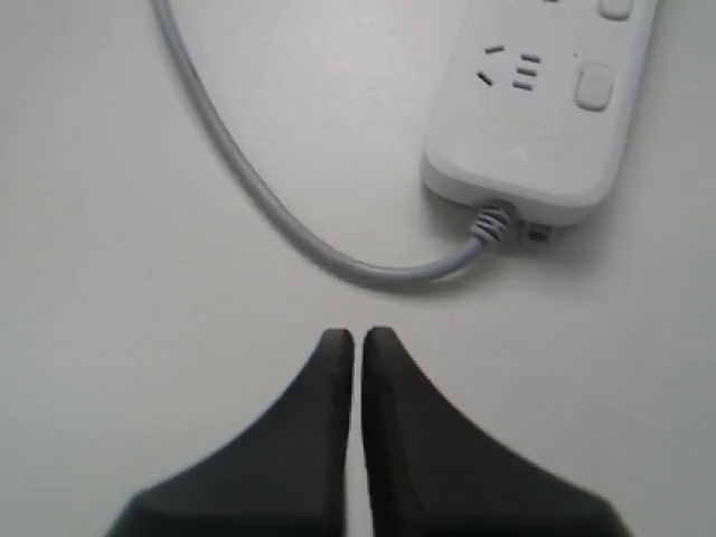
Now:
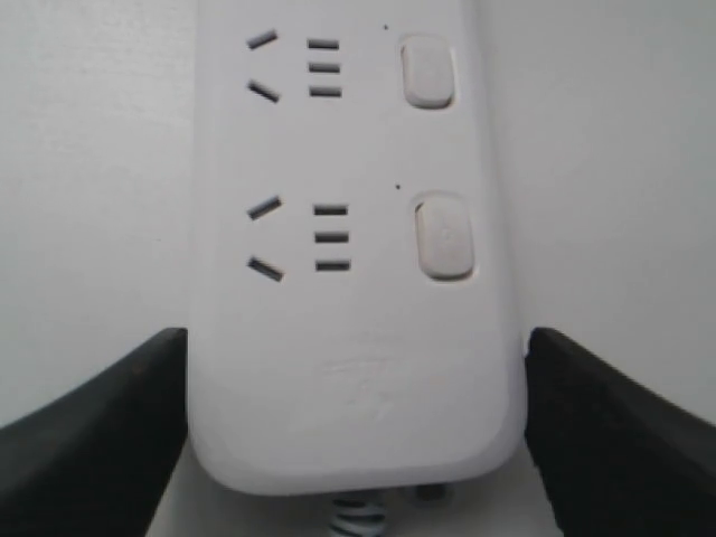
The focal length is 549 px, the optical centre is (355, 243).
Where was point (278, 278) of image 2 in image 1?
[490, 84]
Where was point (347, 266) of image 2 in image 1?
[530, 89]
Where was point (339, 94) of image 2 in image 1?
[556, 1]
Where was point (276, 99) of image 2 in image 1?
[519, 0]
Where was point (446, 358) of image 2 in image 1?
[571, 146]
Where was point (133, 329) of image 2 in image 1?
[401, 112]
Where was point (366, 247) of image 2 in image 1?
[544, 81]
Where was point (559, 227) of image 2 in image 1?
[686, 127]
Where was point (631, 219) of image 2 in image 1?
out of view
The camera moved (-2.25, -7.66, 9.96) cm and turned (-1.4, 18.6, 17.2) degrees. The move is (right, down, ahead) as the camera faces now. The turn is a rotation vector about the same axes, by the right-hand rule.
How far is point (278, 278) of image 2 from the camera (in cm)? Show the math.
Same point in image 1: (490, 84)
Lens distortion: small
With the camera's turn undone = (490, 84) rotated by (1.4, -18.6, -17.2) degrees = (257, 65)
Parallax in y = 65 - 278 = -213 px
Pixels from centre = 65 - 243 = -178 px
Depth = (focal length · move down - pixels from centre · move ahead) / parallax = (549 · (-7.66) - (-178) · 9.96) / (-213) = (-4205.34 - (-1772.88)) / (-213) = -2432.46 / (-213) = 11.4 cm
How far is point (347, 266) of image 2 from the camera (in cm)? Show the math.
Same point in image 1: (530, 89)
Lens distortion: small
With the camera's turn undone = (530, 89) rotated by (1.4, -18.6, -17.2) degrees = (296, 63)
Parallax in y = 63 - 266 = -203 px
Pixels from centre = 63 - 243 = -180 px
Depth = (focal length · move down - pixels from centre · move ahead) / parallax = (549 · (-7.66) - (-180) · 9.96) / (-203) = (-4205.34 - (-1792.8)) / (-203) = -2412.54 / (-203) = 11.9 cm
